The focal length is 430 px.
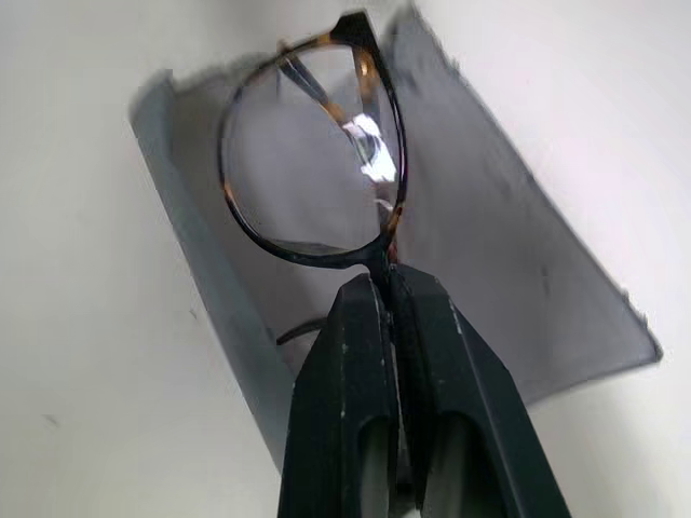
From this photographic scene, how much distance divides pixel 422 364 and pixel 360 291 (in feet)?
0.074

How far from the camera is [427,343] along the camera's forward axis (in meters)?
0.066

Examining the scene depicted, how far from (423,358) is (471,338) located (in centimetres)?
1.1

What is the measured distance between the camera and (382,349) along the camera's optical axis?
6.7cm

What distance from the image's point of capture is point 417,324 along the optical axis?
0.230ft

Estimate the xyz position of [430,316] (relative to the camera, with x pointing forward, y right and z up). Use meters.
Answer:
(0.072, 0.015, -0.010)

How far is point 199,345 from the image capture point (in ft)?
0.460

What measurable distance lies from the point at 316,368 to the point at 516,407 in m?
0.030

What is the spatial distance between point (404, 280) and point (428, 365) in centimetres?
2.5

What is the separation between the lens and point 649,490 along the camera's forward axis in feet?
0.476

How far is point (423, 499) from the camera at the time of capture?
6.8 centimetres

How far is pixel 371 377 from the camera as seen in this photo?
6.2 cm

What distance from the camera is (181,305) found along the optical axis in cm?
14.4

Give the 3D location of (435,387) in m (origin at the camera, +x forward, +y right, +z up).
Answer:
(0.060, 0.013, -0.018)

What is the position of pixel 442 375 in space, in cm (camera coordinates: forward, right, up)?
(6.2, 1.5, -1.7)

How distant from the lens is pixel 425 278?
8.7 centimetres
